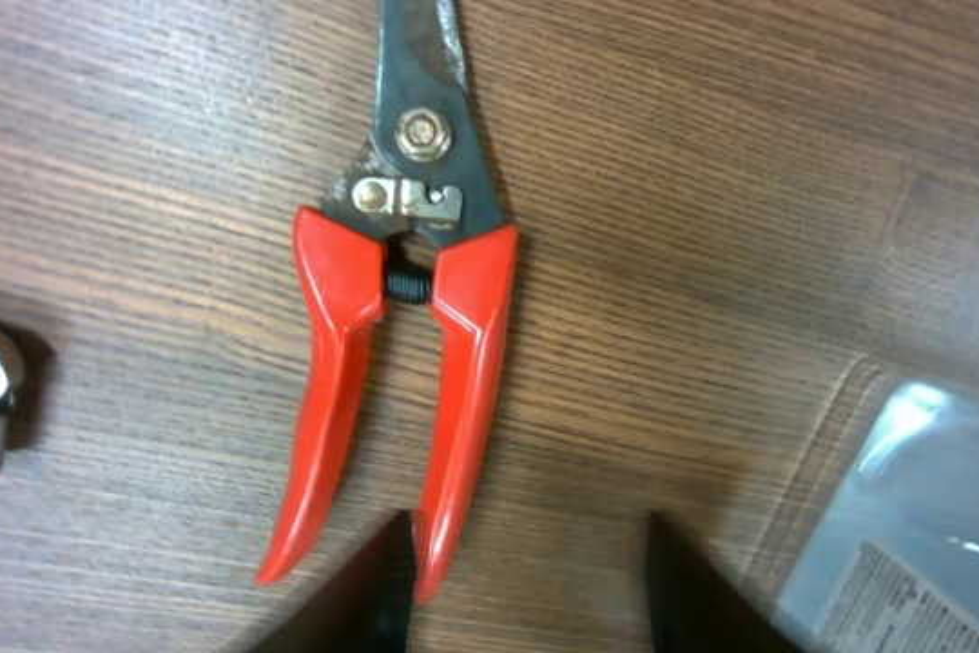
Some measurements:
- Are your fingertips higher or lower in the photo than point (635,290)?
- lower
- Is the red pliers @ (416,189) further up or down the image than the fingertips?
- up
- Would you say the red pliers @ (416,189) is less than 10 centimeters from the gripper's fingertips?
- yep
